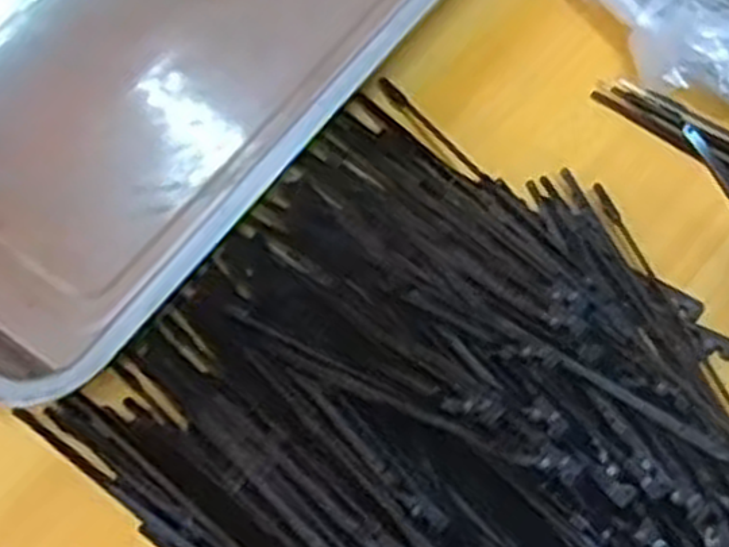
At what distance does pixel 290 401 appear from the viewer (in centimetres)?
43.6

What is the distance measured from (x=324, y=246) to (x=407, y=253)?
0.124 feet

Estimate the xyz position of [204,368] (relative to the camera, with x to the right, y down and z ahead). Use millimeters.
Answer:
(-62, 40, 469)

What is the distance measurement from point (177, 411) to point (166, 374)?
0.018 m

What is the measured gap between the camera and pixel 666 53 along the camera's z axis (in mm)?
456

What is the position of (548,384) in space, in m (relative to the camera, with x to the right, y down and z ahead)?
(0.070, 0.043, 0.390)

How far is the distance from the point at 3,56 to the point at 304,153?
0.183m

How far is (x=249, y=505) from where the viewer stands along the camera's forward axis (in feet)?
1.401

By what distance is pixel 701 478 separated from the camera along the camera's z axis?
0.367 metres

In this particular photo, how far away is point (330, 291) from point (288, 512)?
0.090m

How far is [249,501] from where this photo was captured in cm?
42.7

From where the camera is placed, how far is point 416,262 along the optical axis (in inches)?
17.35

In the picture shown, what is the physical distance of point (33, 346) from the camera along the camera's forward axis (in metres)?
0.502

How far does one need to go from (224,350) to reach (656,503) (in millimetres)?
197

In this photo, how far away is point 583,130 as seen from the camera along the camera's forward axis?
0.477 m

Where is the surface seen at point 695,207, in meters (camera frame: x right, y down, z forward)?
(0.150, -0.030, 0.449)

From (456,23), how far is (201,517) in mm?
259

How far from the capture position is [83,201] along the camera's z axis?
1.781 ft

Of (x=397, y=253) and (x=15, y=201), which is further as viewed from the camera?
(x=15, y=201)
